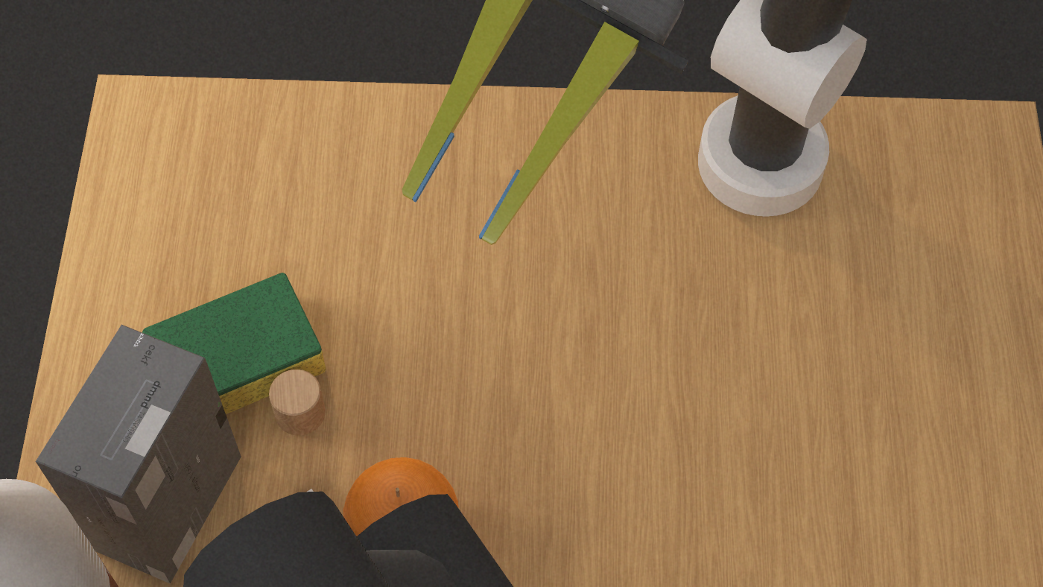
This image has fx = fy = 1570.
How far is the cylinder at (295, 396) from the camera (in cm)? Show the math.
Actual span ≈ 4.7 cm
Edge pixels: (288, 371), (307, 434)
Span in the image = sqrt((307 - 288)^2 + (434 - 371)^2) = 66 px
Distance = focal length * actual span / span in the image = 1570 * 4.7 / 66 = 111.8 cm
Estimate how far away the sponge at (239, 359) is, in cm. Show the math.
Actual span ≈ 7.8 cm
Edge pixels: (214, 300), (257, 400)
Span in the image = sqrt((257 - 214)^2 + (400 - 300)^2) = 109 px
Distance = focal length * actual span / span in the image = 1570 * 7.8 / 109 = 112.3 cm
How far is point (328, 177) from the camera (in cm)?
122.3
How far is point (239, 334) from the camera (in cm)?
111.3
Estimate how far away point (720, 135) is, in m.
1.204
